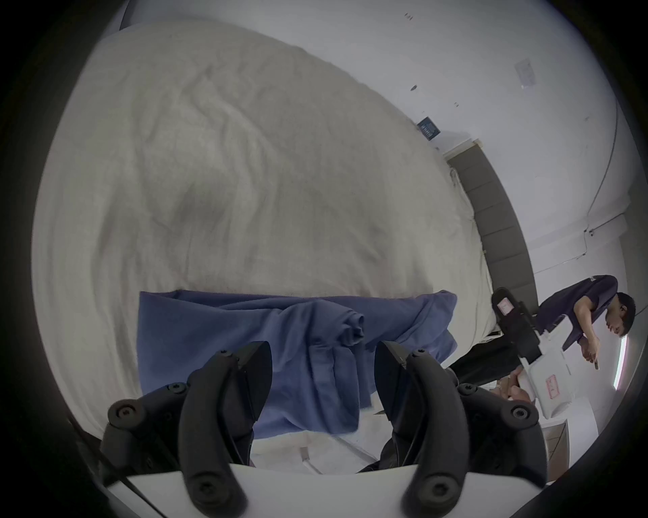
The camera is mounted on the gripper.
The z-distance from the camera to the spot at (389, 121) is 57.4 cm.
The camera is separated from the spot at (250, 218) by 18.3 cm.
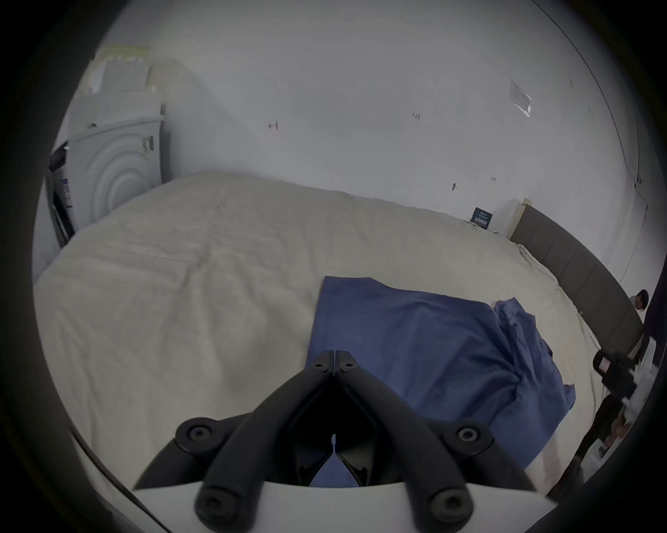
The z-distance from the camera to the spot at (450, 413) is 17.2 cm.
The camera is separated from the spot at (295, 278) by 32.1 cm.
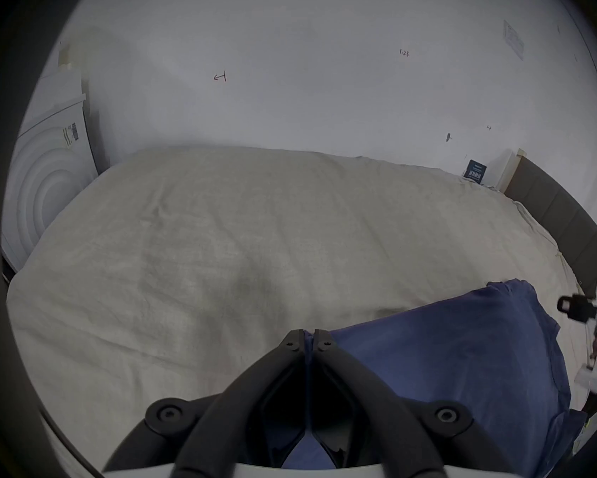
The z-distance from the camera to the spot at (344, 187) is 47.6 cm.
The camera is separated from the spot at (336, 76) by 55.2 cm.
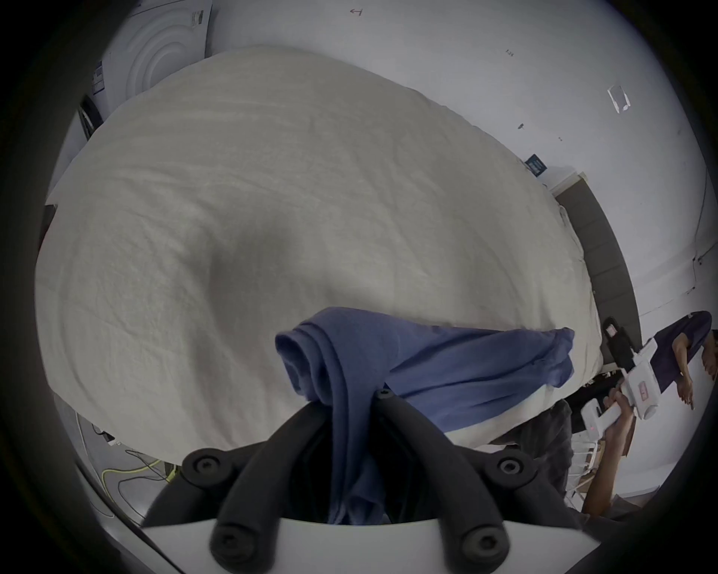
The z-distance from the camera to the spot at (251, 216) is 20.4 cm.
The camera is separated from the spot at (285, 373) by 17.6 cm.
